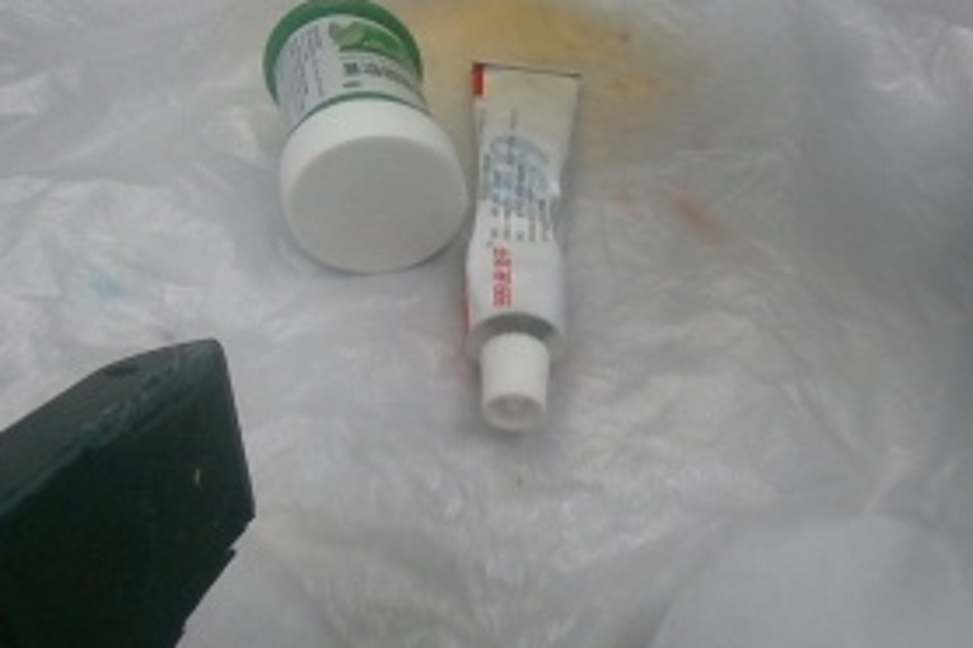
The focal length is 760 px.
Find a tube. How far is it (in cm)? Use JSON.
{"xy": [526, 96], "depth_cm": 22.6}
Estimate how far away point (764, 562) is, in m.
0.16
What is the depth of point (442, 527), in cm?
15.4
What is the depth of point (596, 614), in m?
0.15
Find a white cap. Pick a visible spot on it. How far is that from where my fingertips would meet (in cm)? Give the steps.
Where the fingertips would meet: at (618, 381), depth ≈ 10.8 cm
White cap: at (516, 352), depth ≈ 16.7 cm
Ahead = object depth - fingertip depth = 16.7 - 10.8 = 5.9 cm
Right of the fingertips ≈ -2.0 cm
Down from the fingertips ≈ -0.9 cm
Straight-line distance = √(ahead² + right² + down²) = √(5.9² + (-2.0)² + (-0.9)²) = 6.3 cm
